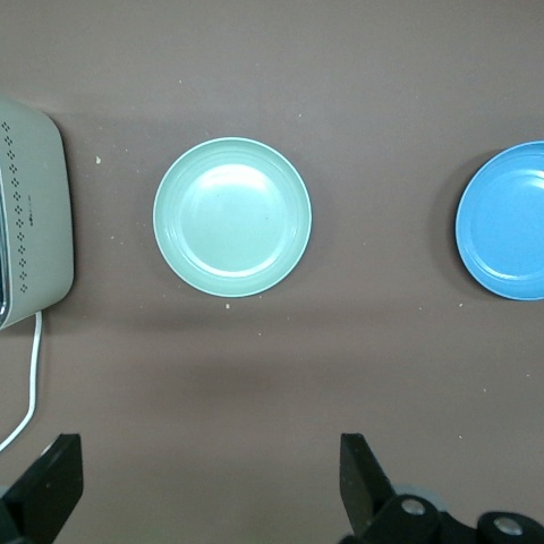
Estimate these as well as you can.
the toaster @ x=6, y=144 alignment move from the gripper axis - 21.5 cm left; 16.6 cm up
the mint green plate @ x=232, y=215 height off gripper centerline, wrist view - 10.5 cm up
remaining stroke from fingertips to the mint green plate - 41.2 cm
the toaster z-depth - 41.8 cm
